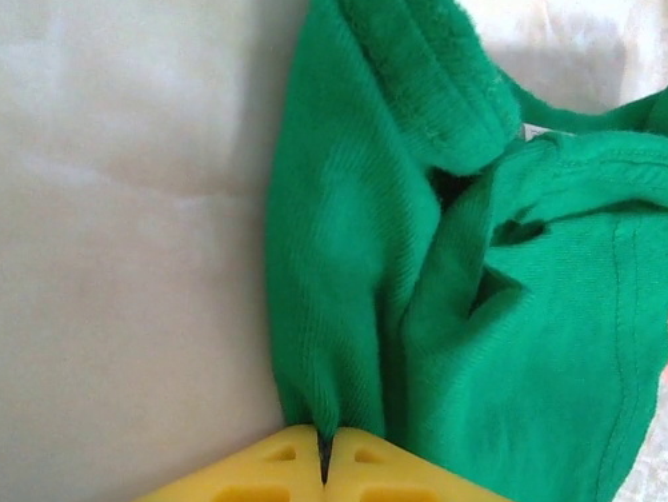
<question>Judging by depth only, is the point at (496, 282) nearer to the viewer than the point at (8, 148)?</question>
<answer>no</answer>
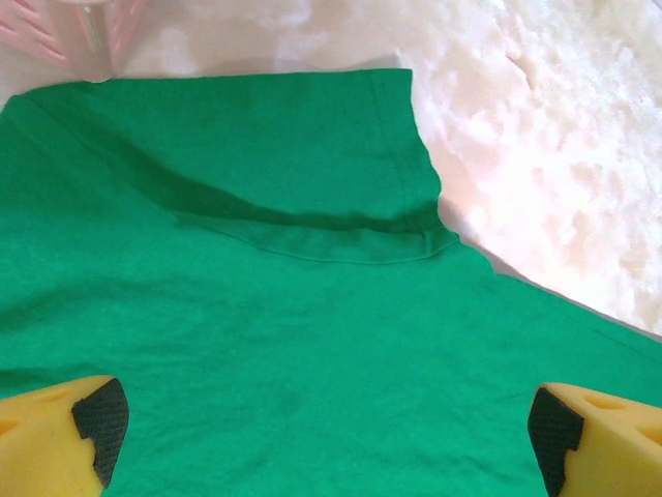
<question>Judging by depth only, is the point at (447, 56) nearer to the viewer than the point at (240, 283)?</question>
<answer>no</answer>
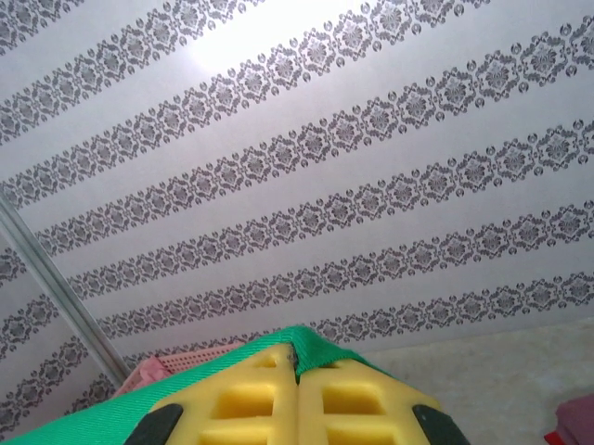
<question>Judging by depth only, is the point at (295, 283) nearer to the viewer than the point at (388, 405)?</question>
<answer>no</answer>
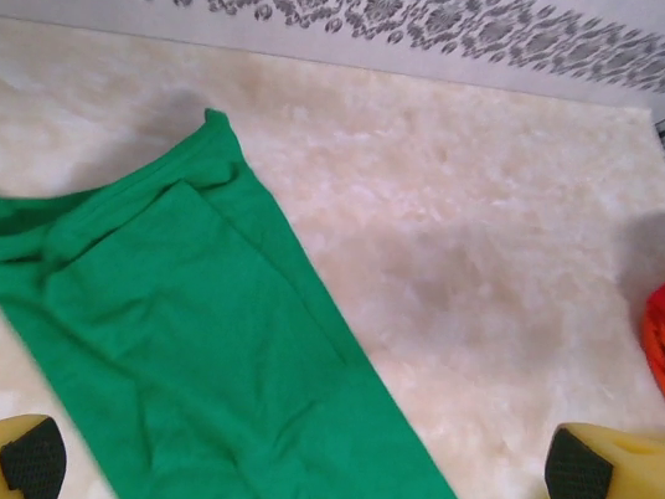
<question>Judging by depth only, is the point at (587, 47) nearer to the viewer than the point at (464, 436)?</question>
<answer>no</answer>
